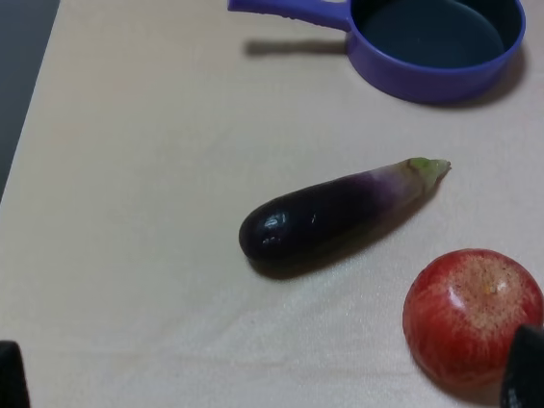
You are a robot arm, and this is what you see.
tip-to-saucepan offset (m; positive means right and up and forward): 0.16, 0.02, 0.40
